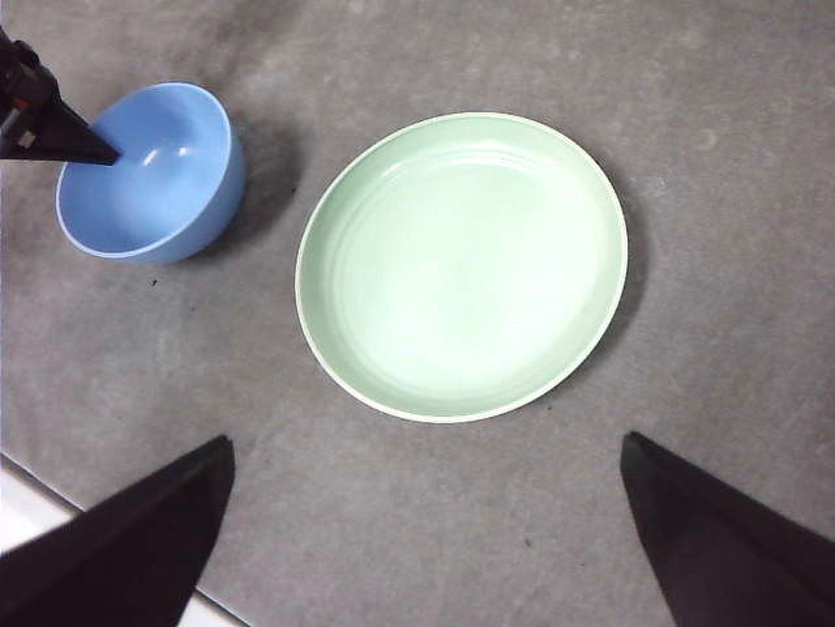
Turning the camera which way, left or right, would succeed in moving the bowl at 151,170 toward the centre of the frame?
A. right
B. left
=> B
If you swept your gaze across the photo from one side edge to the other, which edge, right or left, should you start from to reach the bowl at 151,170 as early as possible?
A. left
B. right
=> A
